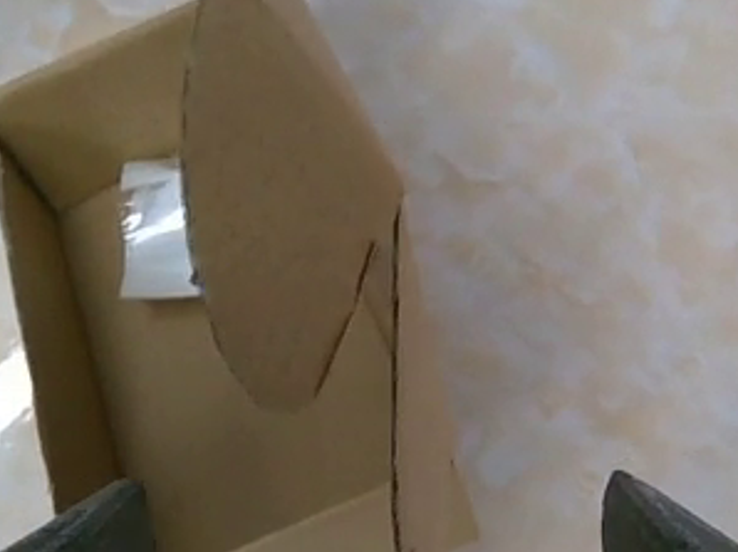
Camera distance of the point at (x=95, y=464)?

29.0 cm.

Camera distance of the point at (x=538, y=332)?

32.8 cm.

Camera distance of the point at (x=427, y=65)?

36.7 cm.

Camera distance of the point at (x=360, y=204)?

13.4 cm.

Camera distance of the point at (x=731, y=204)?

34.2 cm.

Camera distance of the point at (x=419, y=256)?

34.0 cm.

